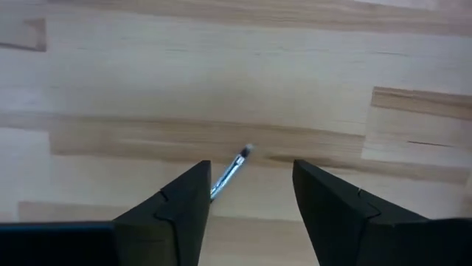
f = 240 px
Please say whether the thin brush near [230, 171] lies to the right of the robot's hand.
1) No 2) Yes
1

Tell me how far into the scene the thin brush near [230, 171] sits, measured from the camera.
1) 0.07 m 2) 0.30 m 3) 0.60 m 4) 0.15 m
4

